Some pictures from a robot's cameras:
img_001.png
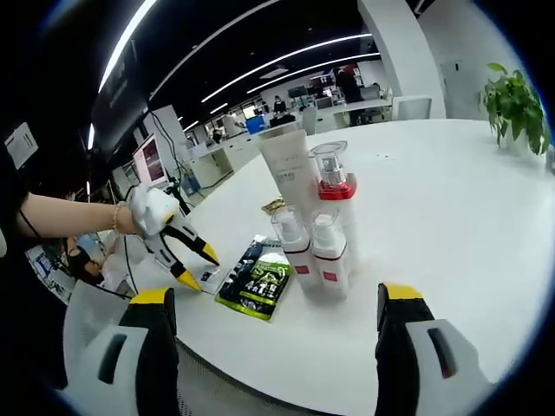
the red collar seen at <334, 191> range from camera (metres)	0.170
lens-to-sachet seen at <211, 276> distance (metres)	0.326
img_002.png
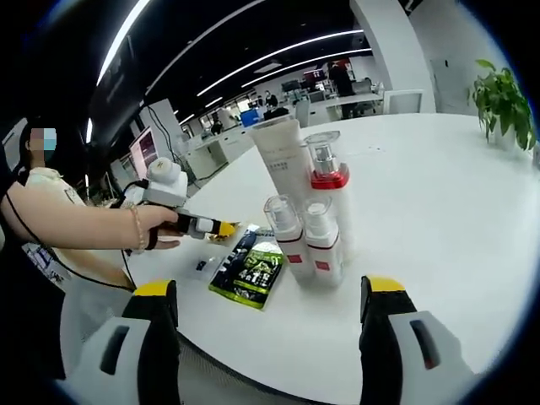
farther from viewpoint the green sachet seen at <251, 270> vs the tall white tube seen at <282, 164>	green sachet
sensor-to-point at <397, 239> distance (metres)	0.208
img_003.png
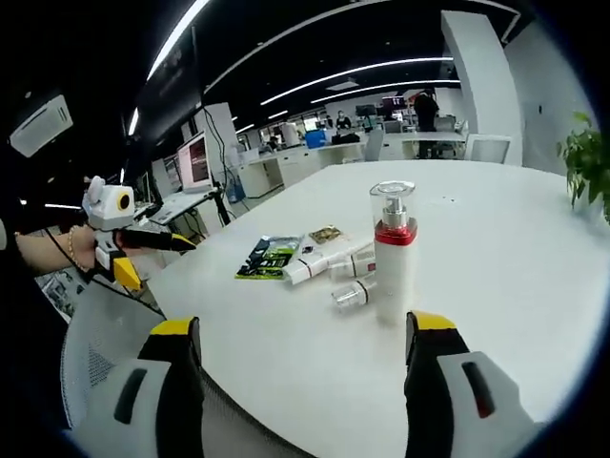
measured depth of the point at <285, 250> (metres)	0.444
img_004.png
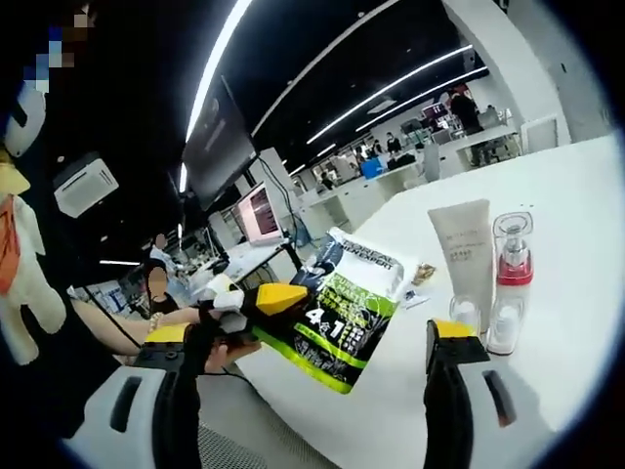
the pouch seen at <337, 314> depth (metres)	0.169
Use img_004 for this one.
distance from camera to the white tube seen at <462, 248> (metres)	0.150
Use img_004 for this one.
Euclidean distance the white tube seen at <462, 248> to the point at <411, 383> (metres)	0.175
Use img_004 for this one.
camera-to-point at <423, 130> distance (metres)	3.825
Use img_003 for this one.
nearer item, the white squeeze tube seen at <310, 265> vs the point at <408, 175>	white squeeze tube seen at <310, 265>
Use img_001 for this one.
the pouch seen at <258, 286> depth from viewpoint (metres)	0.261
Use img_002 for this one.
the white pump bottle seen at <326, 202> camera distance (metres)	0.149
